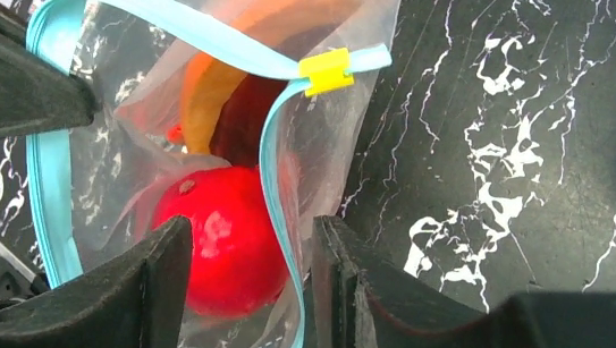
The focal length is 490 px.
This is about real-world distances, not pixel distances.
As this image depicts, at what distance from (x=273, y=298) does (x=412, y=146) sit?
0.167m

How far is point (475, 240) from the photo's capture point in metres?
0.326

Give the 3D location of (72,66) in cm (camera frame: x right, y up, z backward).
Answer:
(-7.0, 3.2, -14.0)

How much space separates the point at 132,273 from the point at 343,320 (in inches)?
1.69

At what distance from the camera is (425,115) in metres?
0.352

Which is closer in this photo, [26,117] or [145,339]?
[145,339]

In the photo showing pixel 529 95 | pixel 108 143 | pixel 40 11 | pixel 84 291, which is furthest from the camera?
pixel 529 95

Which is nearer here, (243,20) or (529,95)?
(243,20)

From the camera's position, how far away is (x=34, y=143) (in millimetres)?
150

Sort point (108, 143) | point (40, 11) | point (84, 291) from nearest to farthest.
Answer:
point (84, 291) → point (40, 11) → point (108, 143)

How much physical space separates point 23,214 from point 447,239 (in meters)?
0.444

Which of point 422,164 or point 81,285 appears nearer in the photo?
point 81,285

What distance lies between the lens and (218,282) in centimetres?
21.8

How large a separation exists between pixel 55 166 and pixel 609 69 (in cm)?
31.4

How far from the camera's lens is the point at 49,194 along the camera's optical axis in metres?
0.159

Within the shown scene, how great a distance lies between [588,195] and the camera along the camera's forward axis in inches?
11.97

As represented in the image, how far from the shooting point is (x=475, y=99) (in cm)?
33.9

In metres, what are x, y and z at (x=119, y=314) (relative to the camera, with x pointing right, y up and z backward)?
(-0.032, -0.024, -0.081)

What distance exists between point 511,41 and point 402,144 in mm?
99

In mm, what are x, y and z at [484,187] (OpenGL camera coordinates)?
(115, -9, -329)

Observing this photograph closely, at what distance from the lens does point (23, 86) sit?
0.134m

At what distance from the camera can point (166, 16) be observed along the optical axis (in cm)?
12.9
